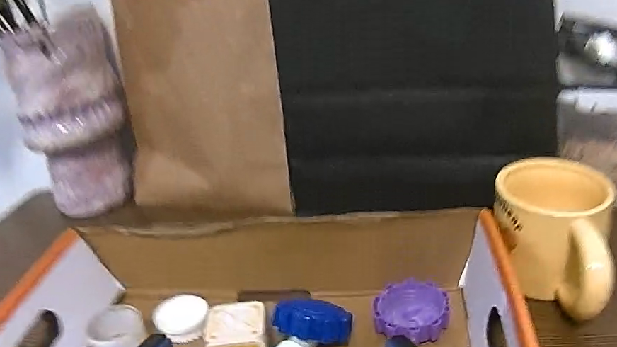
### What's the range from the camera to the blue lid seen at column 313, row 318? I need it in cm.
Roughly 33.7 cm from the viewpoint.

